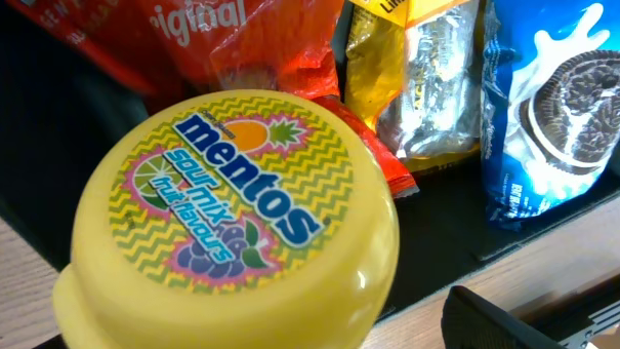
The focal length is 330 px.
Could you estimate how far the Oreo packet near (555, 55) is from the fingertips of the gripper? Tell me briefly.
=> 105 mm away.
